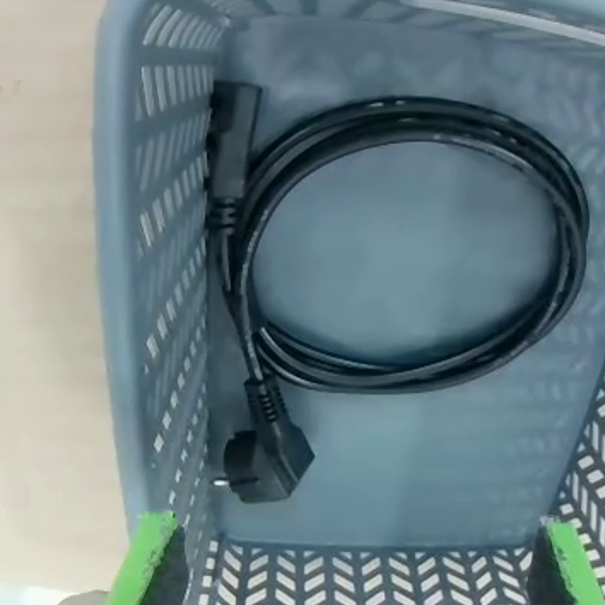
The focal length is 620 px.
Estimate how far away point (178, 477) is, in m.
0.22
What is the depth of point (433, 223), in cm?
26.4
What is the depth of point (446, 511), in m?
0.35
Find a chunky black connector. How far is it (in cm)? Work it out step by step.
Location: (265, 458)
Edge pixels: (229, 440), (306, 440)
Size in the image = 306 − 229 = 77 px
Real size ≈ 3.8 cm
Depth = focal length × real size / size in the image = 620 × 3.8 / 77 = 30.6 cm
